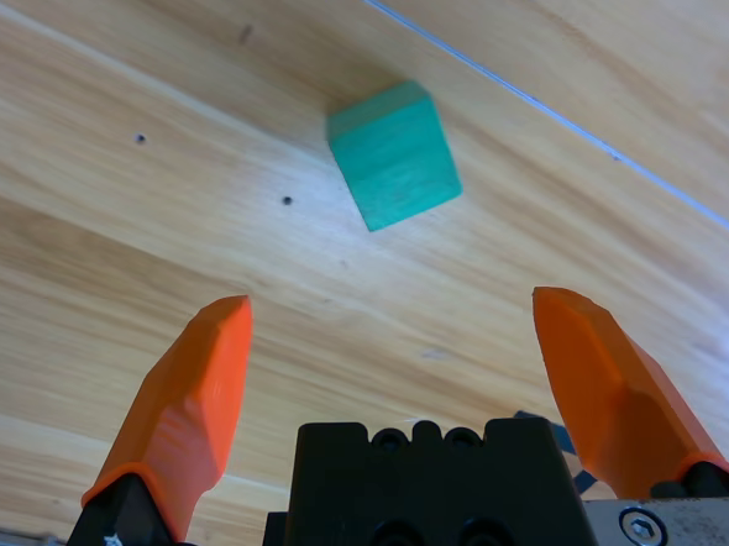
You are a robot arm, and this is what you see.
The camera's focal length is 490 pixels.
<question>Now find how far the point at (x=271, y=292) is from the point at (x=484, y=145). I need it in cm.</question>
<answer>approximately 12.7cm</answer>
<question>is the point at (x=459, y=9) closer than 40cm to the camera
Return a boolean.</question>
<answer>true</answer>
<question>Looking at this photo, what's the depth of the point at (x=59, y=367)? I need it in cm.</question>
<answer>approximately 26.4cm</answer>
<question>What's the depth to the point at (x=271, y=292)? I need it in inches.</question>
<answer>approximately 9.9in</answer>
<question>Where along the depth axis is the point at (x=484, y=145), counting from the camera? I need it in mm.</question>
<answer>approximately 222mm</answer>
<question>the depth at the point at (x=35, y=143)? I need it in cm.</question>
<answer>approximately 20.5cm</answer>
